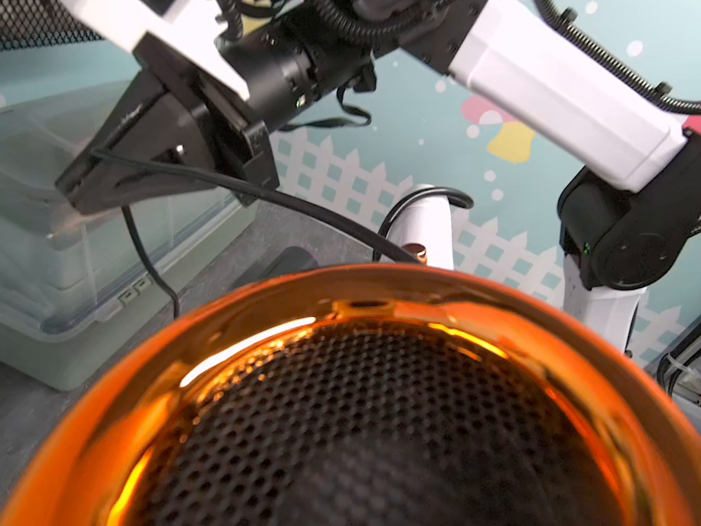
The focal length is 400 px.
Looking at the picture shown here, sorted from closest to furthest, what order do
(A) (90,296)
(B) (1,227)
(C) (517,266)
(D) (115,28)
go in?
(D) (115,28)
(B) (1,227)
(A) (90,296)
(C) (517,266)

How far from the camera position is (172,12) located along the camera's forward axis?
0.536ft

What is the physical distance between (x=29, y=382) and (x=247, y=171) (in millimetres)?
399

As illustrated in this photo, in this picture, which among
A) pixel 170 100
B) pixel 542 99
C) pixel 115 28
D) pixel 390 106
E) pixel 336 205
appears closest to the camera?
pixel 115 28

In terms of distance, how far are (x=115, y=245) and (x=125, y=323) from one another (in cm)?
11.0

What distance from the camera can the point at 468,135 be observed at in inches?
26.99

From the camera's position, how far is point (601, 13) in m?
0.532

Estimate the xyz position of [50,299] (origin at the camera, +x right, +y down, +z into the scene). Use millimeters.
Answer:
(-273, 30, 380)

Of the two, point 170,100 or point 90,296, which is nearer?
point 170,100

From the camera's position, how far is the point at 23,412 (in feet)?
1.429

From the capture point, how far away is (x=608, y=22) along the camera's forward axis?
1.753ft

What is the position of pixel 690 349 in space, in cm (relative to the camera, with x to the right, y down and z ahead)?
(62.6, 14.7, 70.6)

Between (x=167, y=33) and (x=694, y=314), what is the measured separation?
35.09 inches

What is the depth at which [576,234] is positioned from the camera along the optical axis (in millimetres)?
360

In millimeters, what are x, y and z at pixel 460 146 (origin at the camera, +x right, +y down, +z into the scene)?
(202, -200, 699)

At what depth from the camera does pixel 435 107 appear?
2.242ft

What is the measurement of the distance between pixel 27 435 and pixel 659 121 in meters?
0.615

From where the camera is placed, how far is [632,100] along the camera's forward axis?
0.258 meters

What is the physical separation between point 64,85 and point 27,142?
182mm

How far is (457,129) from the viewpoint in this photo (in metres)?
0.688

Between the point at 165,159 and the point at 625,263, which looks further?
the point at 625,263

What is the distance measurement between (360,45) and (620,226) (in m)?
0.247

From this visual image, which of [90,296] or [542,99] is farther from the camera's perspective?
[90,296]
